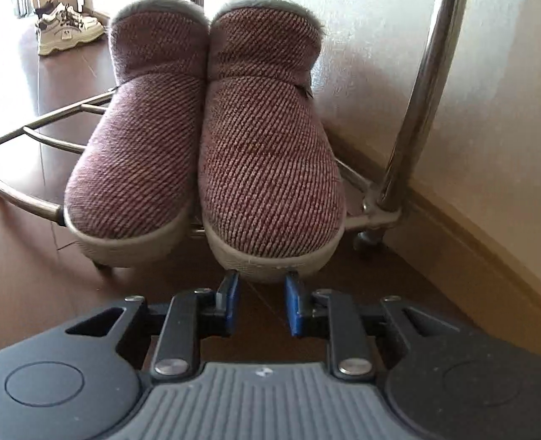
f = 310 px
Q: Is point (411, 250) more than 40 cm from where the picture was taken?
A: no
Q: Is point (434, 152) more than 10 cm from where the picture was taken?
A: yes
Q: Is point (333, 300) more than 12 cm from where the picture was taken?
A: no
Q: Is point (500, 270) more than 40 cm from where the picture was taken?
A: no
Q: Is point (71, 245) more than 43 cm from where the picture was taken?
A: no
Q: Is point (190, 136) more than 8.6 cm from where the picture was taken?
A: yes
